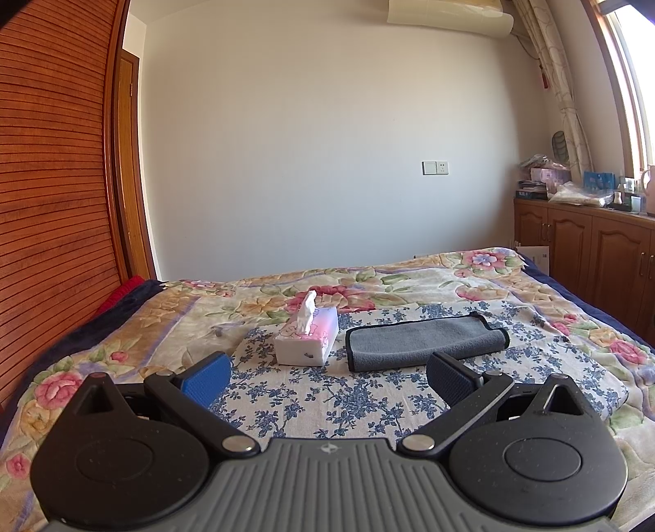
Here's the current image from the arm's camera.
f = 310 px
- how far away is the spot at (134, 278) from the camera in this shot
[A] 1.4ft
[B] 3.0ft
[C] 6.7ft
[D] 14.5ft
- [B]
- Calculate the distance from the spot at (269, 320) to the spot at (501, 89).
[A] 6.9ft
[B] 14.3ft
- [A]
- How far away does the spot at (162, 156) sit from the point where this was shot?
[A] 18.5ft
[B] 10.2ft
[C] 5.6ft
[D] 3.1ft
- [C]
- I'm checking: the spot at (269, 320) further than 1ft from the camera?
[A] No
[B] Yes
- [B]
- please estimate depth for the spot at (512, 86)
[A] 10.5ft
[B] 22.0ft
[C] 5.0ft
- [C]
- What's the distance between the spot at (162, 156) and the spot at (512, 86)?
[A] 4.9ft
[B] 8.2ft
- [B]
